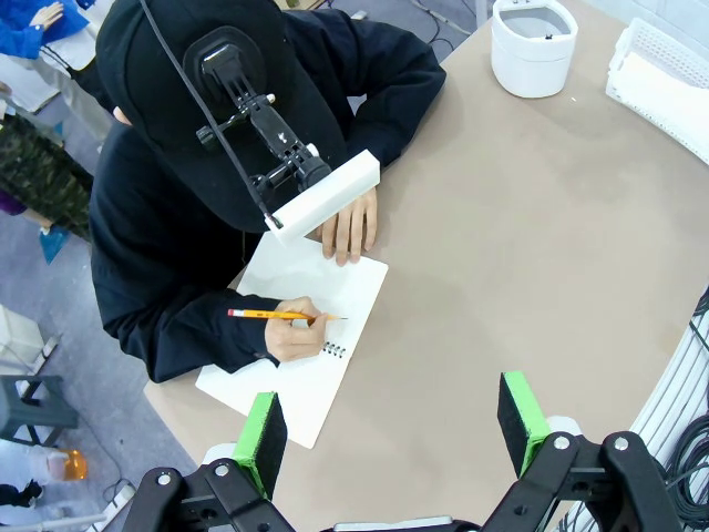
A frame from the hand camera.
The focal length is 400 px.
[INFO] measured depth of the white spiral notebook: 0.537 m
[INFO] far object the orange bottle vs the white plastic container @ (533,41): The orange bottle
